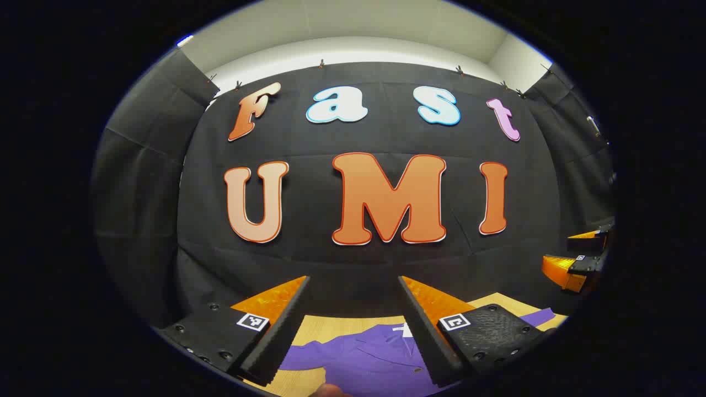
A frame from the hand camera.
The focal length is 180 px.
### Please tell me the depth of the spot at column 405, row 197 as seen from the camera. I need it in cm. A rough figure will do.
54 cm

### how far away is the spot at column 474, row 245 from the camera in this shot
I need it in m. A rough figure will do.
0.52 m

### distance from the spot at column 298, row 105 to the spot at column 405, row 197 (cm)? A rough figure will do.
58 cm

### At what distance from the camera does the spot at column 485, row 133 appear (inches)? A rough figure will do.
21 in

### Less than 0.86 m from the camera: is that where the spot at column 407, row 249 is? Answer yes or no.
yes

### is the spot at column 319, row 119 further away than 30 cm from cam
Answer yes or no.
yes

